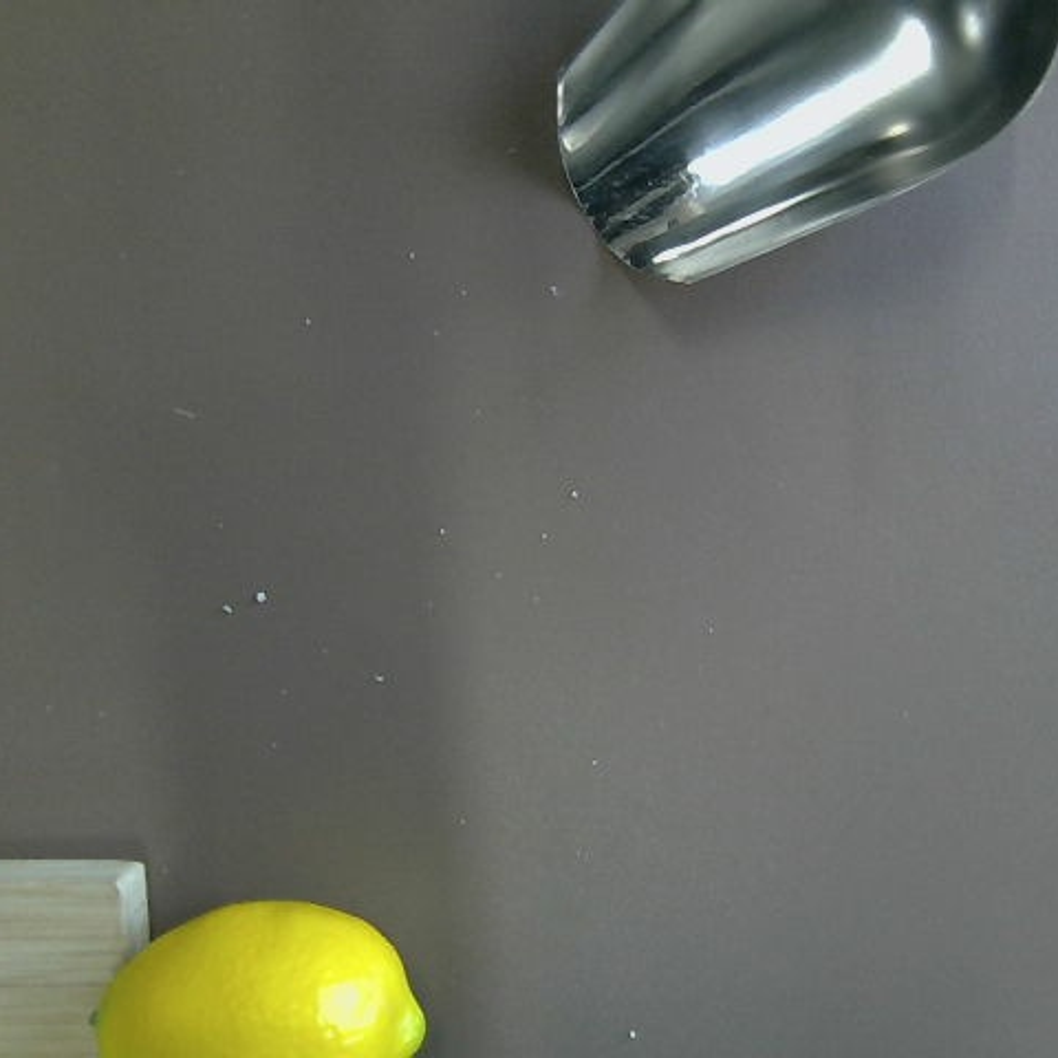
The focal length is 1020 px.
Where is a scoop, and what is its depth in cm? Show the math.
Pixel: (728, 126)
Opposite edges: (560, 141), (984, 141)
Apparent size = 984 - 560 = 424 px
Real size ~ 12.1 cm
Depth = focal length * real size / apparent size = 1020 * 12.1 / 424 = 29.1 cm
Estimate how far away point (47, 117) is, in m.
0.304
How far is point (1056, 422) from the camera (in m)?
0.329
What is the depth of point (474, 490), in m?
0.322
